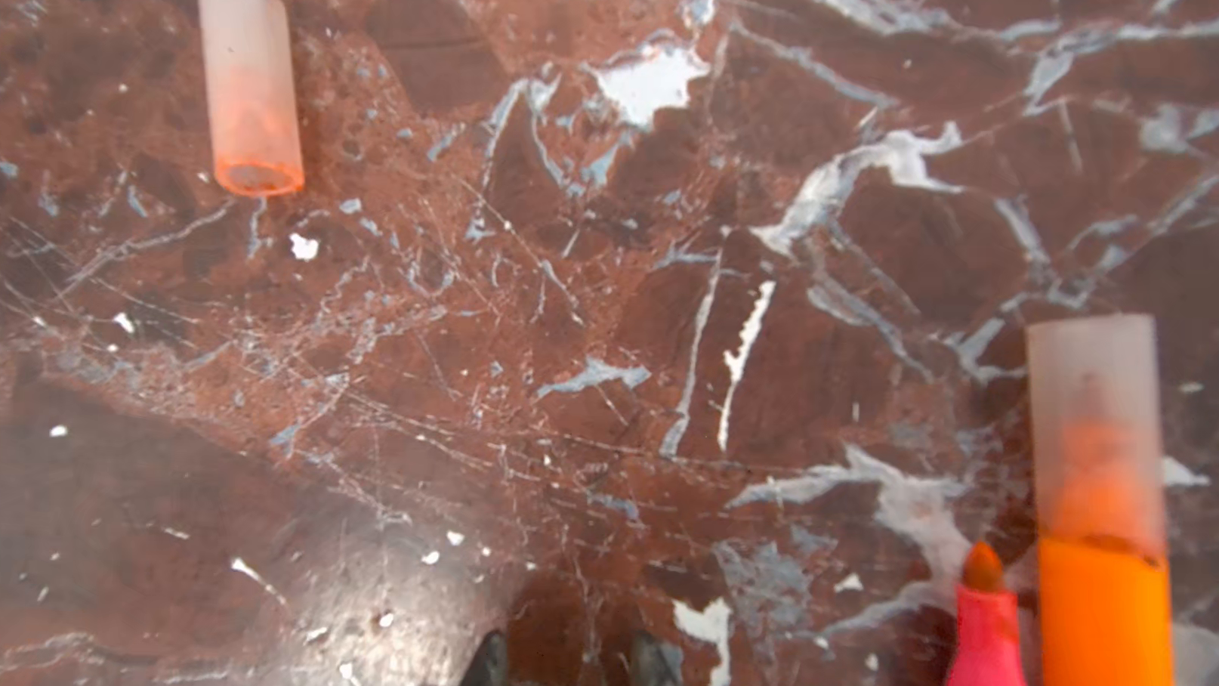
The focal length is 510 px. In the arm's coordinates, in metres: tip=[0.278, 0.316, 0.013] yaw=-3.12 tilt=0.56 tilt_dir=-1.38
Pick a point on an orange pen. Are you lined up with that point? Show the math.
Orange pen: at (1091, 358)
Where the gripper would land: (558, 645)
Gap right in the image ≈ 0.091 m
Gap up in the image ≈ 0.050 m
Image right, in the arm's axes = (cos(yaw), sin(yaw)) = (cos(-3.12), sin(-3.12)) = (-1.000, -0.022)
Image up, in the arm's axes = (-sin(yaw), cos(yaw)) = (0.022, -1.000)
Move = gap right * image right + gap up * image up = 0.091 * (-1.000, -0.022) + 0.050 * (0.022, -1.000) = (-0.090, -0.052) m
New position = tip + move = (0.278, 0.316) + (-0.090, -0.052) = (0.188, 0.264) m
Distance to move = sqrt((-0.090)^2 + (-0.052)^2) = 0.104 m
Lined up (within 0.02 m)? 0.104 >= 0.02, so no
